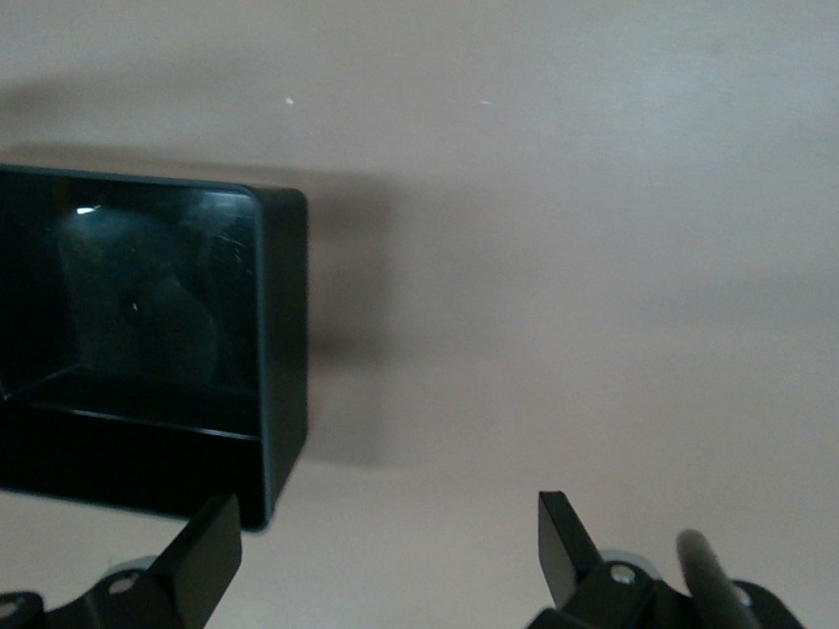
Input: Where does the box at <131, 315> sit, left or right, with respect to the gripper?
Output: left
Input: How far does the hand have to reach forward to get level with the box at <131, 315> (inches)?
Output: 11 in
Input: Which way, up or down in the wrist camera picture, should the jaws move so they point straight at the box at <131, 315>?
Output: up
